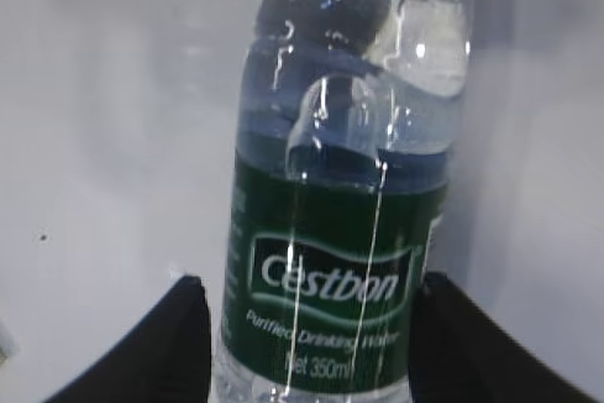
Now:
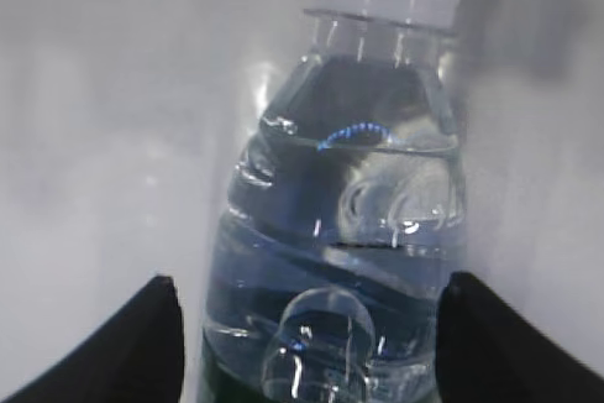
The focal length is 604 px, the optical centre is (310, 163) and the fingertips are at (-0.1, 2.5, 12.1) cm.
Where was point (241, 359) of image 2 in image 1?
[267, 152]
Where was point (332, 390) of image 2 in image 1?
[347, 170]
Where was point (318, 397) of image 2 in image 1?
[334, 177]
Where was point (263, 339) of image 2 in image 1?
[286, 125]
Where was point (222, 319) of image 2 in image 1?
[250, 120]
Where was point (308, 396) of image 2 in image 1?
[325, 176]
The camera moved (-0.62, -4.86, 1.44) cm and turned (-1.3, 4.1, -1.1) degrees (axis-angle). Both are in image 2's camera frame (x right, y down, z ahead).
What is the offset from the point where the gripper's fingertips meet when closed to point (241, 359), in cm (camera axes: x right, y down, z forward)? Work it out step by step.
Same point in image 1: (267, 152)
Lens distortion: small
Without the rotation = (267, 152) rotated by (1.3, -4.1, 1.1) degrees = (224, 137)
Disparity in y = 137 − 359 = -222 px
Pixels from centre = 137 − 163 = -26 px
Depth = (focal length × move down − pixels from centre × move ahead) ÷ disparity = (604 × (-4.86) − (-26) × 1.44) ÷ (-222) = (-2935.44 − (-37.44)) ÷ (-222) = -2898 ÷ (-222) = 13.1 cm
Right of the camera = (x − centre x) × depth ÷ focal length = (241 − 310) × 13.1 ÷ 604 = -1.5 cm
Down from the camera = (y − centre y) × depth ÷ focal length = (359 − 163) × 13.1 ÷ 604 = 4.3 cm
From the fingertips = (right, down, depth) − fingertips = (-1.5, 4.3, 13.1) − (-0.1, 2.5, 12.1) = (-1.4, 1.8, 1.0) cm
If I closed now, would that point be between the fingertips? no
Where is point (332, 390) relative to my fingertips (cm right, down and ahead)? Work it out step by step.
Same point in image 1: (347, 170)
Lens distortion: small
Without the rotation = (347, 170) rotated by (1.3, -4.1, 1.1) degrees = (304, 157)
Disparity in y = 157 − 390 = -233 px
Pixels from centre = 157 − 163 = -6 px
Depth = (focal length × move down − pixels from centre × move ahead) ÷ disparity = (604 × (-4.86) − (-6) × 1.44) ÷ (-233) = (-2935.44 − (-8.64)) ÷ (-233) = -2926.8 ÷ (-233) = 12.6 cm
Right of the camera = (x − centre x) × depth ÷ focal length = (332 − 310) × 12.6 ÷ 604 = 0.5 cm
Down from the camera = (y − centre y) × depth ÷ focal length = (390 − 163) × 12.6 ÷ 604 = 4.7 cm
From the fingertips = (right, down, depth) − fingertips = (0.5, 4.7, 12.6) − (-0.1, 2.5, 12.1) = (0.6, 2.2, 0.5) cm
If I closed now, would that point be between the fingertips? no
